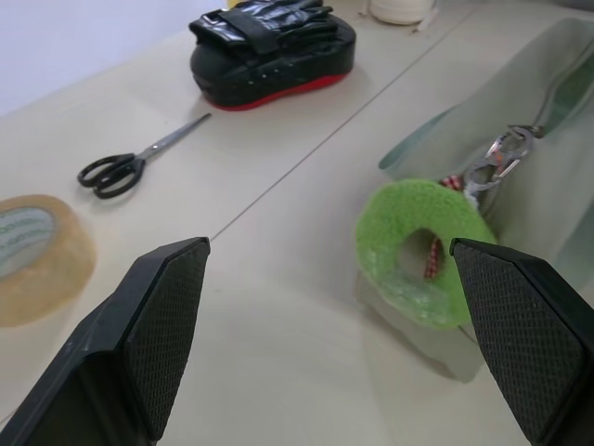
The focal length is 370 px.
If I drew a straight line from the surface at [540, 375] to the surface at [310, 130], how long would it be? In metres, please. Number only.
0.388
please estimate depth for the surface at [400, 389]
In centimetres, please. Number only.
23.2
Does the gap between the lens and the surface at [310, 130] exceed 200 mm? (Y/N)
Y.
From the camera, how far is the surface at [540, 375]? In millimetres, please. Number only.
66
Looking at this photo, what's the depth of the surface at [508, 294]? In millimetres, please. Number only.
77
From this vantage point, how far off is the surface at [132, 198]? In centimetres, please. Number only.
36.5
